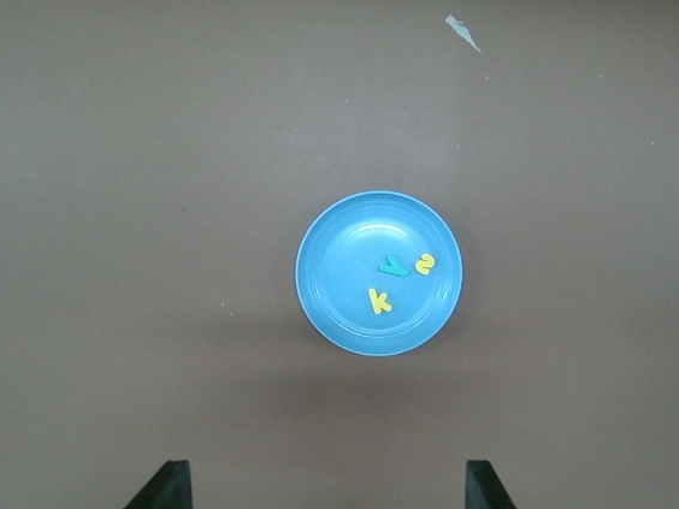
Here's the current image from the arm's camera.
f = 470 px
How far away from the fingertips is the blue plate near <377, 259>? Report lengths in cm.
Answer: About 42.0 centimeters from the blue plate near <377, 259>.
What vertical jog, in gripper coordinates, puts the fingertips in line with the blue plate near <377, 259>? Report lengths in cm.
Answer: Move the gripper 6.9 centimeters up.
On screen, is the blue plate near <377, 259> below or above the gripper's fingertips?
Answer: The blue plate near <377, 259> appears above the gripper's fingertips in the picture.
